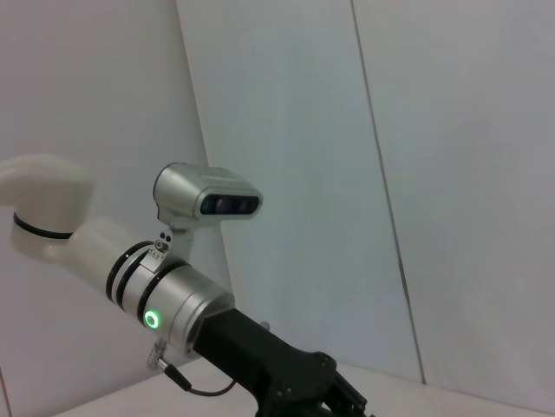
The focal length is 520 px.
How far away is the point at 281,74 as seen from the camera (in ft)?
2.47

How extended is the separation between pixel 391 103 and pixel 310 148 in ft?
0.47

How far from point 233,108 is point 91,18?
0.894 feet

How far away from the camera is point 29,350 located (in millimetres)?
757

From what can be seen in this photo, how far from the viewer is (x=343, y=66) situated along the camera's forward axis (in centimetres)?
67.0

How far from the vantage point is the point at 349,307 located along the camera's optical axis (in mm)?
734

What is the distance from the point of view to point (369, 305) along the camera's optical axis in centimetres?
70.5

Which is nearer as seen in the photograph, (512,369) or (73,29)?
(512,369)

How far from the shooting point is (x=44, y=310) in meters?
0.77

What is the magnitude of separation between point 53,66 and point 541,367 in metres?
0.77

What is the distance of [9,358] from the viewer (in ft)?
2.43

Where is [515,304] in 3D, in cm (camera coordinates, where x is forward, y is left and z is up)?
(55.5, -24.3, -9.9)

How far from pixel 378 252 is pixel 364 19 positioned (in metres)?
0.29

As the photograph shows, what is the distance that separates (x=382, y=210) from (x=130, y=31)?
53.6 cm

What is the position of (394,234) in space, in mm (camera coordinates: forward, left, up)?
(656, -138, -30)

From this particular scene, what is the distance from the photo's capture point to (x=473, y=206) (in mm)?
571

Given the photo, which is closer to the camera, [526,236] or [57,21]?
[526,236]

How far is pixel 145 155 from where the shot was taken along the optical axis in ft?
2.88

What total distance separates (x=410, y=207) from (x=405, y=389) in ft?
0.74

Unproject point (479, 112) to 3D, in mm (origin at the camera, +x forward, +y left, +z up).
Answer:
(550, -203, 101)
